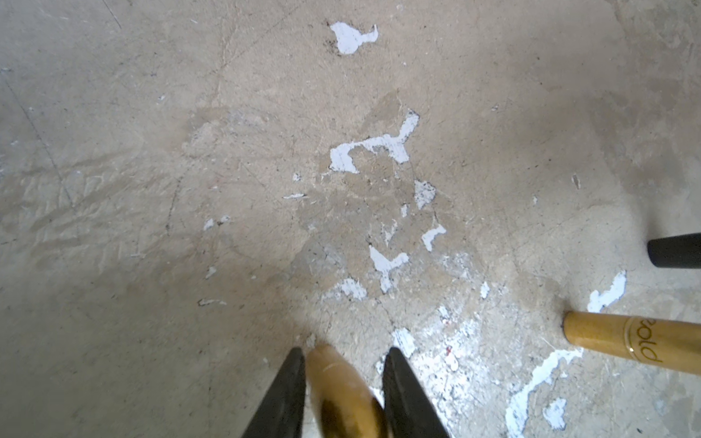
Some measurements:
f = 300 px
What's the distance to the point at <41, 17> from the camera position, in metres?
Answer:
0.136
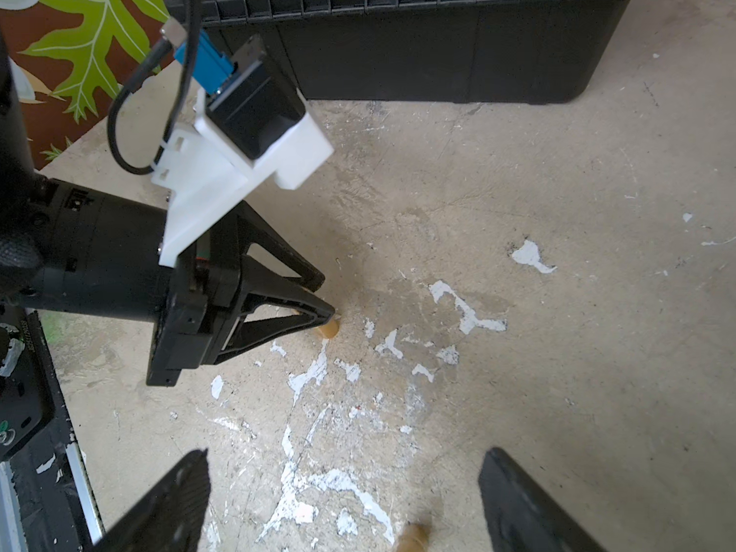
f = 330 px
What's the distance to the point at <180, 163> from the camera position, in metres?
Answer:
0.135
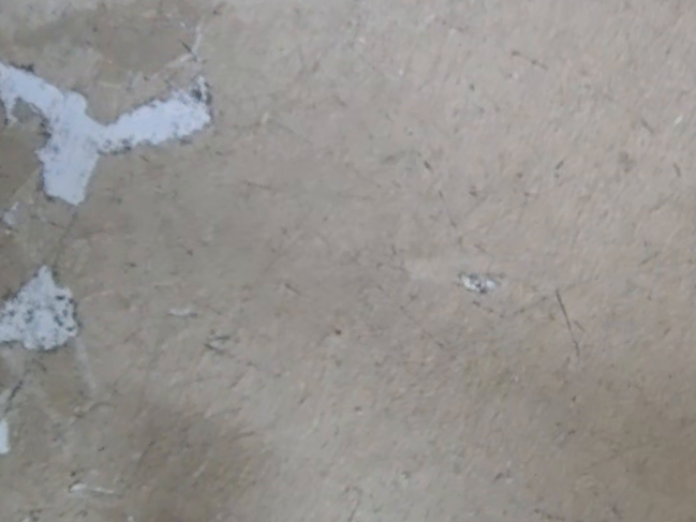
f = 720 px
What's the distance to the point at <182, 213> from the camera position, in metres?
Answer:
0.149
